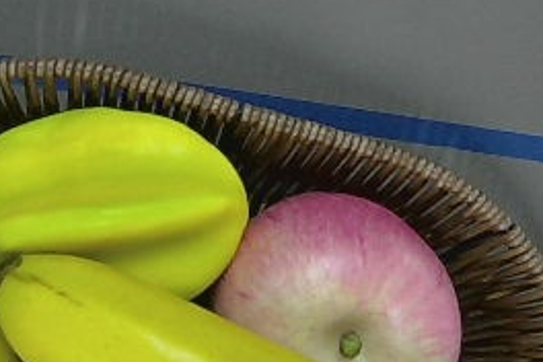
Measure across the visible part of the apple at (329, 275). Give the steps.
Real size ≈ 7.6 cm
Endpoints: (245, 237), (460, 334)
Apparent size = √((460 - 245)² + (334 - 237)²) = 236 px
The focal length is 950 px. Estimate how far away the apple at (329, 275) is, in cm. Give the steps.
Distance = focal length · real size / apparent size = 950 · 7.6 / 236 = 30.6 cm
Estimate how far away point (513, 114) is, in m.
0.38
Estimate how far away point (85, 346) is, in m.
0.27
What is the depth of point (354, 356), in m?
0.30
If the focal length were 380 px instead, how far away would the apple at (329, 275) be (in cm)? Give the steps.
Distance = focal length · real size / apparent size = 380 · 7.6 / 236 = 12.2 cm
